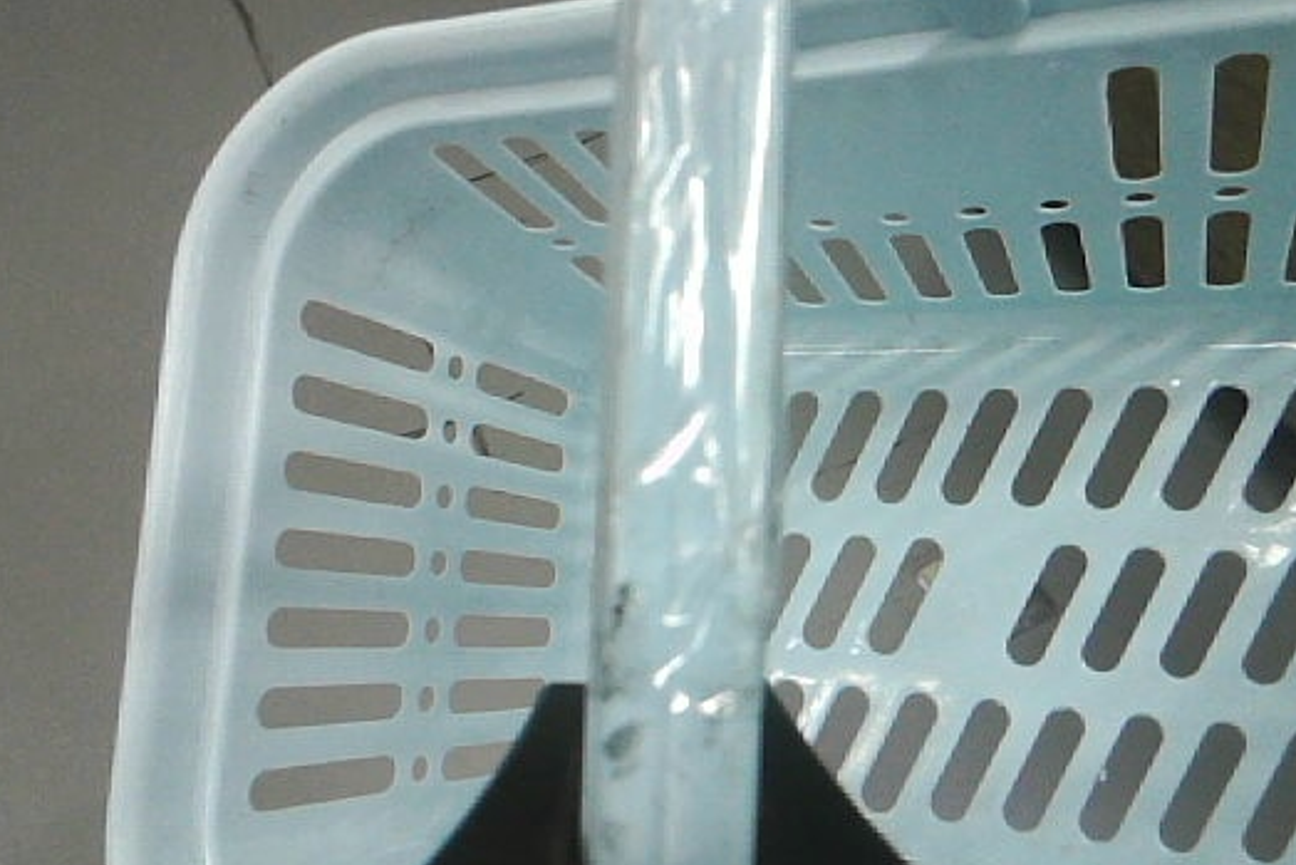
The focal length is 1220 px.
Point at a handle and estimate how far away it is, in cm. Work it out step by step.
Pixel: (690, 363)
Edges: (601, 503), (772, 511)
Size in pixels = √((772 - 601)² + (511 - 503)²) = 171 px
Real size ≈ 1.3 cm
Depth = focal length × real size / size in pixels = 1220 × 1.3 / 171 = 9.3 cm
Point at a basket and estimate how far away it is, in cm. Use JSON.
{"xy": [360, 536], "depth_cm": 29.6}
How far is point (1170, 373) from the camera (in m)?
0.313
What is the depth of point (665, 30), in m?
0.093
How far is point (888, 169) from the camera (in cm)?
25.7
